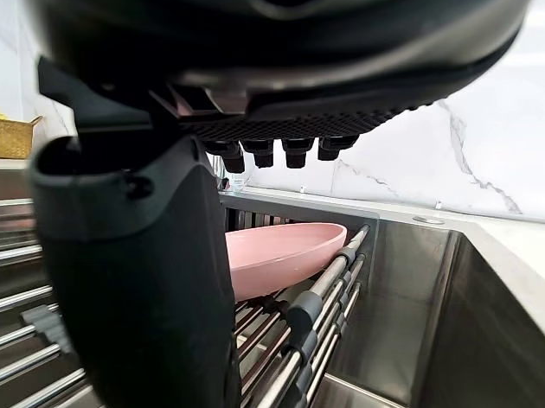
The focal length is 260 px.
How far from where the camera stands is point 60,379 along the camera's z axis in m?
0.163

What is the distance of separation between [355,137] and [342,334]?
0.185 meters

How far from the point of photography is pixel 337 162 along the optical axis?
1.429ft

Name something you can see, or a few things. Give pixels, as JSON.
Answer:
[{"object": "dish", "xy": [283, 250]}]

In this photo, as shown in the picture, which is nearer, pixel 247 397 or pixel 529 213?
pixel 247 397

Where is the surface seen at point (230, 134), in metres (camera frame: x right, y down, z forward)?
(-0.012, -0.019, 0.074)

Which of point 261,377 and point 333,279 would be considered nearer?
point 261,377

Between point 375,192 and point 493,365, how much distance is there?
29.8 centimetres

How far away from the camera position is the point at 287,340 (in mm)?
117

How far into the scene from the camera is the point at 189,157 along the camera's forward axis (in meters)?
0.054

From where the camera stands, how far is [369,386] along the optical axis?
0.304m

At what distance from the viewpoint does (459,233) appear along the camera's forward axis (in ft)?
0.813

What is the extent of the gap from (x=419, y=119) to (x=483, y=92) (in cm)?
8.0

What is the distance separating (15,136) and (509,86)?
3.635ft

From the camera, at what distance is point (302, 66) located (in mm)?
49

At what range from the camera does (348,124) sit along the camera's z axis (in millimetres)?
73

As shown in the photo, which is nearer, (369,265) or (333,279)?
(333,279)

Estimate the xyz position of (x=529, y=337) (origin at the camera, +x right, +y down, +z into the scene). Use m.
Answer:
(0.112, 0.058, 0.108)
